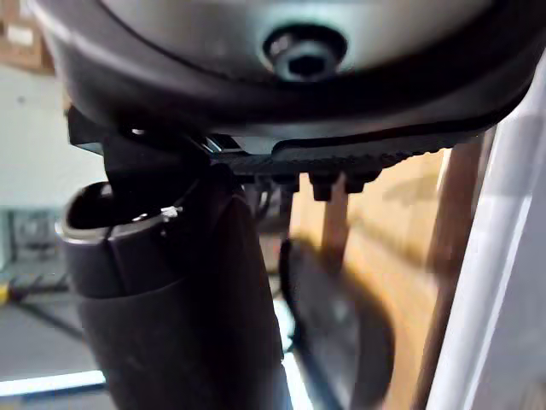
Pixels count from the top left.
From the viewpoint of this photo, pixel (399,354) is 23.2 centimeters away.
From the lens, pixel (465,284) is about 18.5 centimeters away.
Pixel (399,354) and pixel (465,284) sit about 9.3 centimeters from each other.
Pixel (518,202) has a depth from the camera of 15.8 centimeters.
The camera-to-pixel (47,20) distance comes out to 4.4 centimeters.
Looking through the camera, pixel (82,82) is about 5.3 centimeters away.
